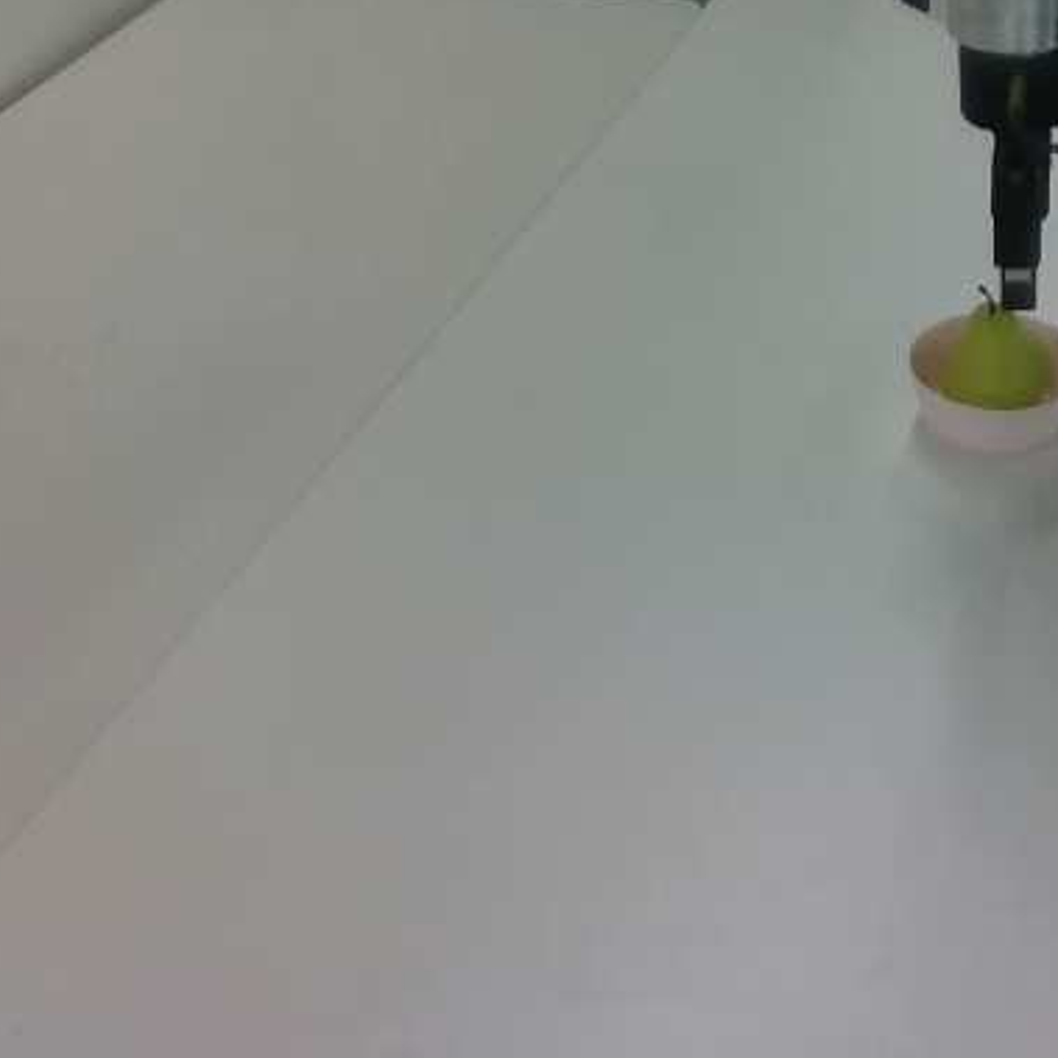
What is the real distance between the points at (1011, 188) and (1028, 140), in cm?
3.5
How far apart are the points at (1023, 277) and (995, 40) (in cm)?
15.0
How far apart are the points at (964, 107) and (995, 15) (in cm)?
7.6
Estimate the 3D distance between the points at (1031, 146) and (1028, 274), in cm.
7.9
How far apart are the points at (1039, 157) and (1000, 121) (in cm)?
4.1
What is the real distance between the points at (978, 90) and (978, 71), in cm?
1.3
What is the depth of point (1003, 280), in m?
1.046
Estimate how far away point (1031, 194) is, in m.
0.986
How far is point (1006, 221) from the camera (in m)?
0.998
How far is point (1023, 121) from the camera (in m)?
0.995
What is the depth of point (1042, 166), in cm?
102.6
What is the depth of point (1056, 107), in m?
0.993
